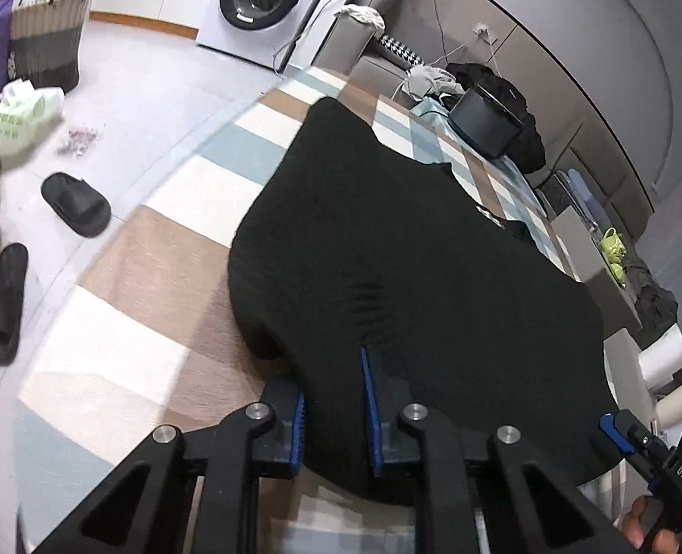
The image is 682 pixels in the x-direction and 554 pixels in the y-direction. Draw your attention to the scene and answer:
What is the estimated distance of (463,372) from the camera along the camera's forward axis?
0.18 m

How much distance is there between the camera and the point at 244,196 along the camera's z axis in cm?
22.5

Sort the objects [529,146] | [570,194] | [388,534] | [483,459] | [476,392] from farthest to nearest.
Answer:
[570,194]
[529,146]
[476,392]
[388,534]
[483,459]

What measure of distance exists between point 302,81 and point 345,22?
140.5 cm

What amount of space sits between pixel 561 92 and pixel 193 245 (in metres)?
3.34

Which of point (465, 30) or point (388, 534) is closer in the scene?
point (388, 534)

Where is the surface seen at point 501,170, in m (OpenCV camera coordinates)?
(0.767, -0.505, 1.260)

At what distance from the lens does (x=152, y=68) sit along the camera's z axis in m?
1.20

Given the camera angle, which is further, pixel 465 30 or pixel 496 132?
pixel 465 30

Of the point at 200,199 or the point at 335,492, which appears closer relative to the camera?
the point at 335,492

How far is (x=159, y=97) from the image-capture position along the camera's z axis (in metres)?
1.08

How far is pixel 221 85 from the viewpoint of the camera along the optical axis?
1365 mm

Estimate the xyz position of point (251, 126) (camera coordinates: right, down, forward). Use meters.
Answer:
(-0.094, -0.158, 0.286)

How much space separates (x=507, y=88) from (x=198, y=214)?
2377 mm

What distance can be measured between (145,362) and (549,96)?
3.33 meters

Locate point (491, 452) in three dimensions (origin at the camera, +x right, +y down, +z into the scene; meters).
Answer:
(0.040, 0.046, 0.064)

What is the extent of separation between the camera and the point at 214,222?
0.648 ft

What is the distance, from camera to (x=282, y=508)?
11.5cm

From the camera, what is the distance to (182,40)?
1.56 meters

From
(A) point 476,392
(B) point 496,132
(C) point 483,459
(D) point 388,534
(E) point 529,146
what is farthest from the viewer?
(E) point 529,146

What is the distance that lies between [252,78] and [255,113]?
1705 millimetres

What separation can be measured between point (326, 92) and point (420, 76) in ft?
4.62

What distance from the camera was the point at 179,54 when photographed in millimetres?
1399
